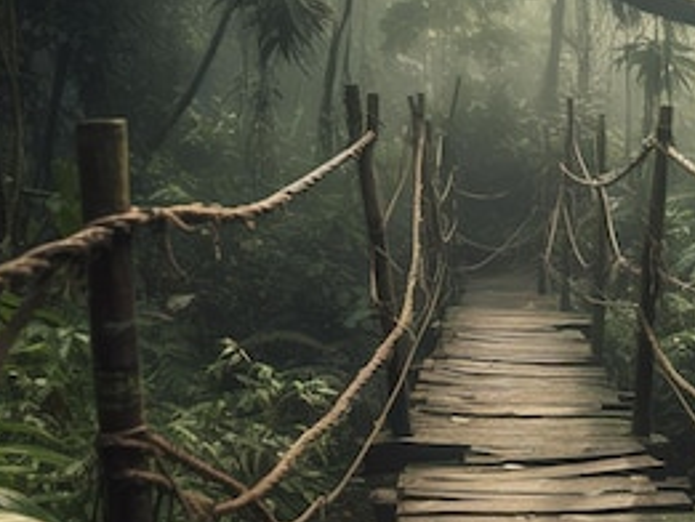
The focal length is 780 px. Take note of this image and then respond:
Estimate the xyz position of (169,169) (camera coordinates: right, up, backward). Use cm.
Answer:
(-211, 116, -1063)

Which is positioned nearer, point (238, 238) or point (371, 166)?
point (371, 166)

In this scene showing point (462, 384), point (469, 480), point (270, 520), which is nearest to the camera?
point (270, 520)

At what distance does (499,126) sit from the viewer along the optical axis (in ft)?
45.6

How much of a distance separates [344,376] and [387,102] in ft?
49.6

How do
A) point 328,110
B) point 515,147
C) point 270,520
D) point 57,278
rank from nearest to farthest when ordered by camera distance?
point 57,278
point 270,520
point 328,110
point 515,147

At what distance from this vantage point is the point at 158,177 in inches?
400

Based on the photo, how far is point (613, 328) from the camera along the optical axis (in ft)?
22.5

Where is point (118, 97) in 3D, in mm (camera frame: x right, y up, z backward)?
(-2744, 2077, -10818)

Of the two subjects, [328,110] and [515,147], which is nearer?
[328,110]

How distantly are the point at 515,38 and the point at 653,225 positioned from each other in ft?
43.9

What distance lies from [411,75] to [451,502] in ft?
69.0

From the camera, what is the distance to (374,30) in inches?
1046

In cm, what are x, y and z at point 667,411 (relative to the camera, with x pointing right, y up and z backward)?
(243, -116, -565)

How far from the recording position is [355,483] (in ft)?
19.9

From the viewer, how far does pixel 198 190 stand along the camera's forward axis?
10.2 m

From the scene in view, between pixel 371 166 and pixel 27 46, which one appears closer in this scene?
pixel 371 166

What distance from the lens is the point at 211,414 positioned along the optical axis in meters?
4.93

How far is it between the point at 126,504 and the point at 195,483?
10.8 feet

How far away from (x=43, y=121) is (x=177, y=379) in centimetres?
499

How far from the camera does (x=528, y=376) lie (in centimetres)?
521

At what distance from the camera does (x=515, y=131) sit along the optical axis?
45.3 feet

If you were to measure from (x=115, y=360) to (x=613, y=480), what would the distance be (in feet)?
9.05
